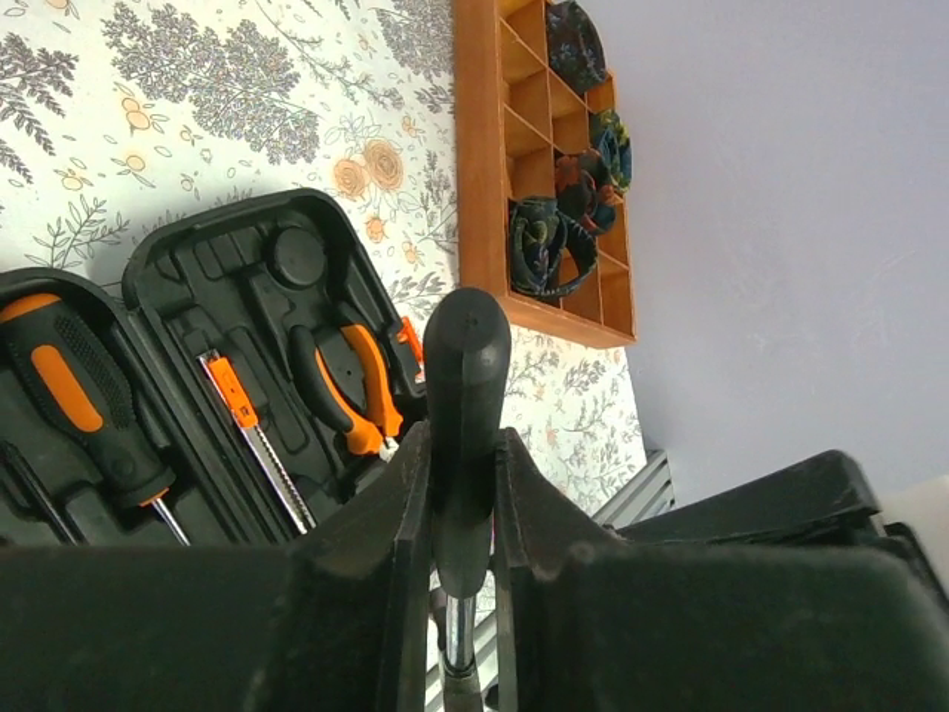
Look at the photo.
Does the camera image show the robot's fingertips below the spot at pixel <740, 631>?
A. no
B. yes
A
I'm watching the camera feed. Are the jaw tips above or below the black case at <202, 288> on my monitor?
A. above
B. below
B
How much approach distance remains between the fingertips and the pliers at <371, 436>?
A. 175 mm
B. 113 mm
B
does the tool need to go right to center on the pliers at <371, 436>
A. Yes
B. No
B
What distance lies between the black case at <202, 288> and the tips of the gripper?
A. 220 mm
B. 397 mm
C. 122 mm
A
